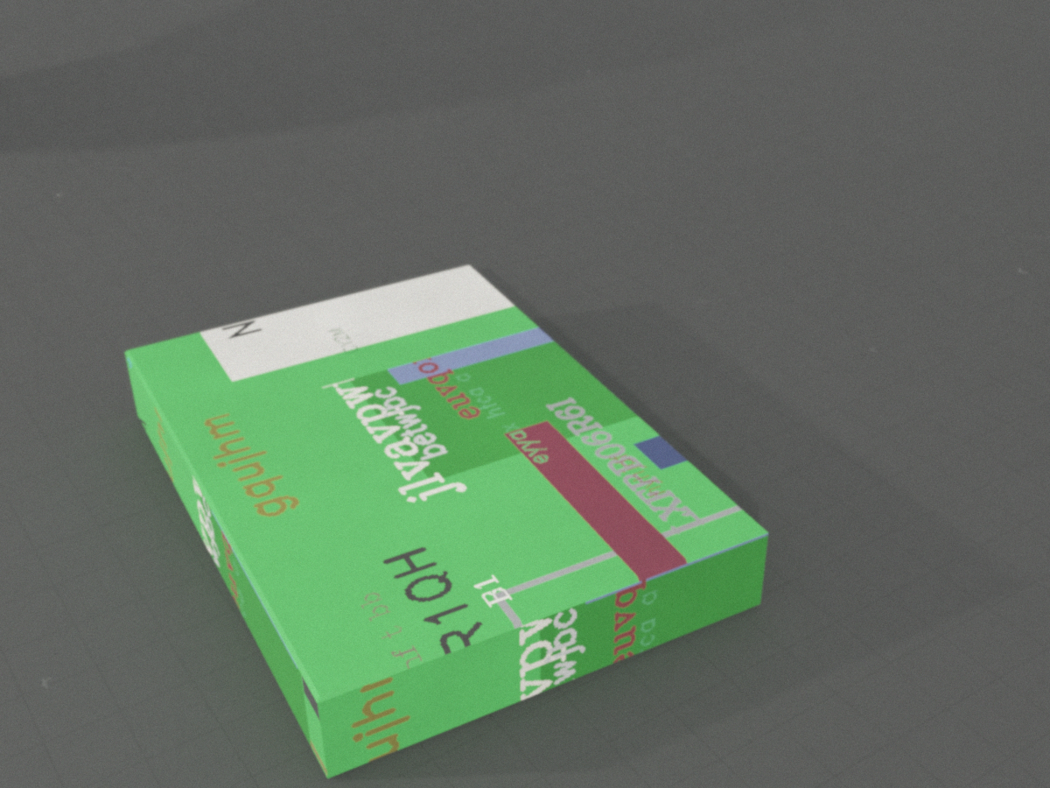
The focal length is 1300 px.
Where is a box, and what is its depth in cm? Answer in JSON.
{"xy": [432, 508], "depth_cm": 27.2}
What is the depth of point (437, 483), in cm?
27.9
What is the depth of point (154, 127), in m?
0.517
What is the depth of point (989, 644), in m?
0.265
